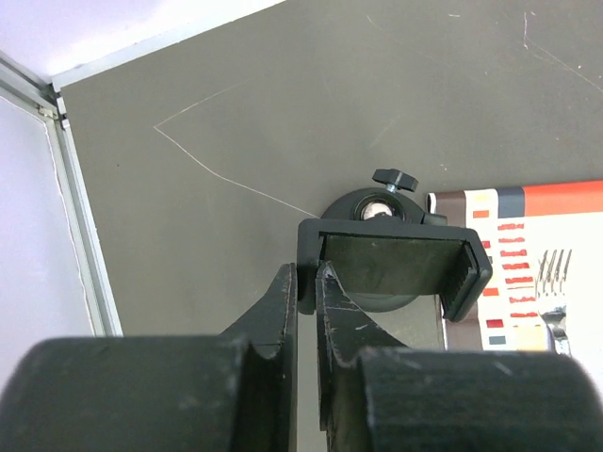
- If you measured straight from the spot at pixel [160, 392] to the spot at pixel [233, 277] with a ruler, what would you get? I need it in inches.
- 12.8 inches
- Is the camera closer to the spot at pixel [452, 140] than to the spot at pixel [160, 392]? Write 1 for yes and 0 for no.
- 0
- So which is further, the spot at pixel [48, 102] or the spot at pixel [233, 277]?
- the spot at pixel [48, 102]
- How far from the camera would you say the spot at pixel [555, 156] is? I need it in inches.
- 13.5 inches
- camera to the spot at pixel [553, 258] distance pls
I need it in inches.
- 12.7 inches
